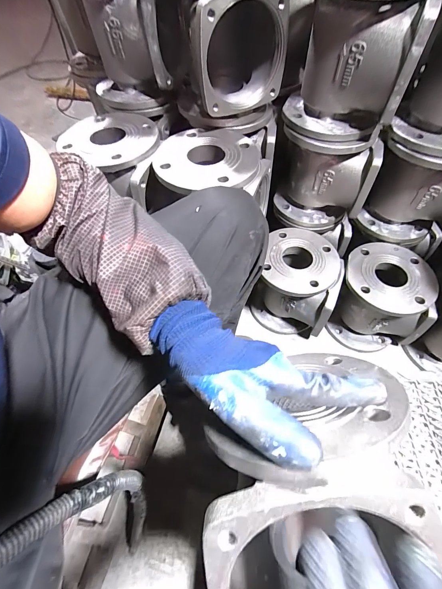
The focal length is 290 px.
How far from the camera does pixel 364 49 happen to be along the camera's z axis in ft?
1.260

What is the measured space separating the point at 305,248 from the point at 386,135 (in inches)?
9.72

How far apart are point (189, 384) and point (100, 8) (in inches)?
23.70

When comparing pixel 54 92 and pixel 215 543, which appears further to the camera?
pixel 54 92

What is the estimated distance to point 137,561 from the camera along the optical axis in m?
0.520

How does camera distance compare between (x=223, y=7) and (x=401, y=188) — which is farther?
(x=401, y=188)

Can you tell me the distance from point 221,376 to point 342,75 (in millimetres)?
489

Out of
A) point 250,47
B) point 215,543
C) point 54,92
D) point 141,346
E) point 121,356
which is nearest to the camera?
point 215,543

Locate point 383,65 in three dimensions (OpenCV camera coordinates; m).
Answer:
(0.231, -0.323, 0.388)

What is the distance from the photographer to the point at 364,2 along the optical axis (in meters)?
0.337

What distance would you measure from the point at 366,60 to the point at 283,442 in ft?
1.644

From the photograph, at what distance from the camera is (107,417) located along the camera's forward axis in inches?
14.27

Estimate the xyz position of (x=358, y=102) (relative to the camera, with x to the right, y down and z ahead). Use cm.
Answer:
(22.3, -30.9, 44.6)

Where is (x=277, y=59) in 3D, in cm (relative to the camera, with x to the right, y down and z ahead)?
(9.4, -38.4, 45.6)

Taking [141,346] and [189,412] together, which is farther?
[189,412]

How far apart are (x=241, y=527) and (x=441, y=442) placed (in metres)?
0.392

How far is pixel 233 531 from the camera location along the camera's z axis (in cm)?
18.1

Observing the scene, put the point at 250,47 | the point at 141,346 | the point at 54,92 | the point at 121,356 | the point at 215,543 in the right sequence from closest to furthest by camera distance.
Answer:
the point at 215,543, the point at 141,346, the point at 121,356, the point at 250,47, the point at 54,92

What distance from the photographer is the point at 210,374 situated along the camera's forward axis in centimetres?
20.7

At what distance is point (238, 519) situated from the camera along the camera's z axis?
17.9cm

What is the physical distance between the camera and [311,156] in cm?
54.4

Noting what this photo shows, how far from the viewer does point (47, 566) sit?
0.888 feet

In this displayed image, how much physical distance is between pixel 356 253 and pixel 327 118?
0.890 ft
